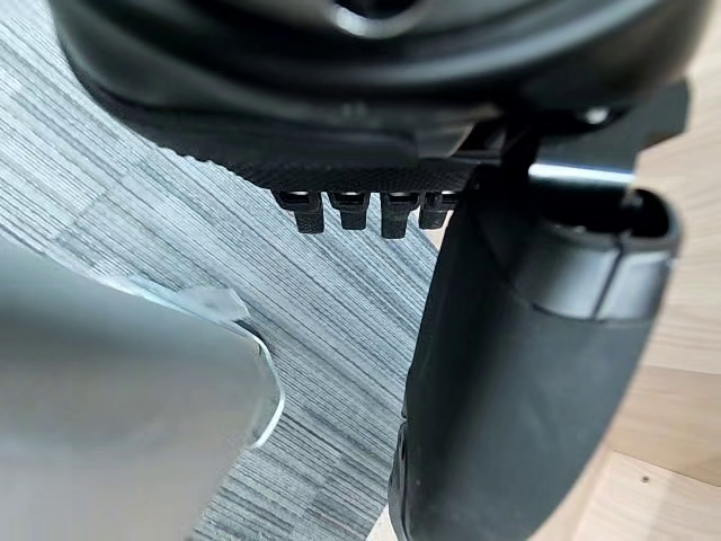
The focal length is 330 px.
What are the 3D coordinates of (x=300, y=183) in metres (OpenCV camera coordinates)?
(-0.019, -0.026, 0.085)

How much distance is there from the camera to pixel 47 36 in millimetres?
380

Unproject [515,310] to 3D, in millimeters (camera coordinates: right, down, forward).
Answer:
(18, 3, 43)

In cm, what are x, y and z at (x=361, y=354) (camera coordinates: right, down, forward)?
(-2.3, 10.9, 54.0)

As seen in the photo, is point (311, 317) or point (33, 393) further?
point (311, 317)

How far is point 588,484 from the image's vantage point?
0.619 m

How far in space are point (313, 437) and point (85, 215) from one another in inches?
16.35

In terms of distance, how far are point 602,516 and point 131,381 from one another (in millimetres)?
749

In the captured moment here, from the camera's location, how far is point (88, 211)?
39.8 cm

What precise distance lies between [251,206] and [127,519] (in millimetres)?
417

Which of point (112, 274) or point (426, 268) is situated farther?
point (426, 268)

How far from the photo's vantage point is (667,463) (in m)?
0.494

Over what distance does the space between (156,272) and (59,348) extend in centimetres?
36.0

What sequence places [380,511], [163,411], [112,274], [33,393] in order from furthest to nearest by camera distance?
1. [380,511]
2. [112,274]
3. [163,411]
4. [33,393]

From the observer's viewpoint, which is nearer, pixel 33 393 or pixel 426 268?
pixel 33 393

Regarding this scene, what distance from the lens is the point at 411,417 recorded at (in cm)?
6.6

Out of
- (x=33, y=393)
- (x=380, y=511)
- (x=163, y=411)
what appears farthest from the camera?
(x=380, y=511)

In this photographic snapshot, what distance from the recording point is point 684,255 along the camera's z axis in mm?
290

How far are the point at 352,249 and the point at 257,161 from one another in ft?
1.567

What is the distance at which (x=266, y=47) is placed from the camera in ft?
0.131

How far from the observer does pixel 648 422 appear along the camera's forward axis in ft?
1.508

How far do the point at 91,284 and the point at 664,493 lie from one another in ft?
2.544

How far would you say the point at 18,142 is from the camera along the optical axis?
1.214 feet
